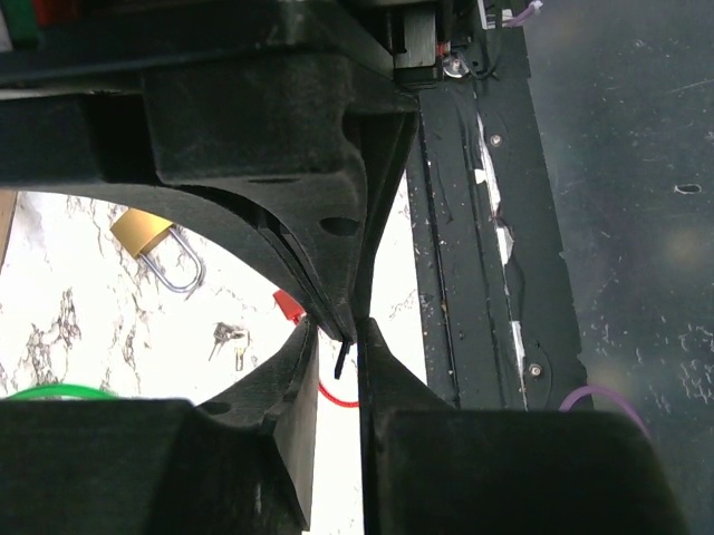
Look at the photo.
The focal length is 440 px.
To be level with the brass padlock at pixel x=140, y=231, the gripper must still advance 9.8 in.
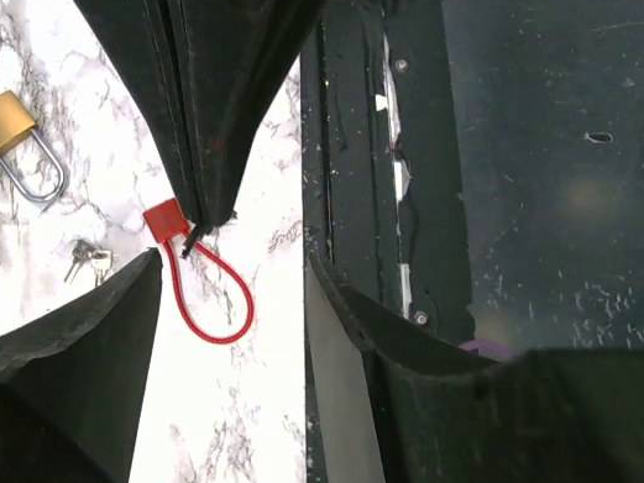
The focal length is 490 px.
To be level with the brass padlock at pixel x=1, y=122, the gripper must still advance 10.6 in.
